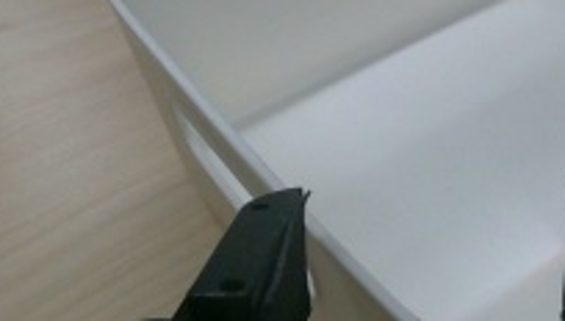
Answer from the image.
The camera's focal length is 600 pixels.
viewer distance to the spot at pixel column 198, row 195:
25 centimeters.
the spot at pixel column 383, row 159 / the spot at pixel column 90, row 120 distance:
13 centimeters.
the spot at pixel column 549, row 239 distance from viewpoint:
21 centimeters.
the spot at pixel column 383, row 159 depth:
25 centimeters.
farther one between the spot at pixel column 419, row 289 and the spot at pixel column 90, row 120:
The spot at pixel column 90, row 120.
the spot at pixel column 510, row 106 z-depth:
26 centimeters.
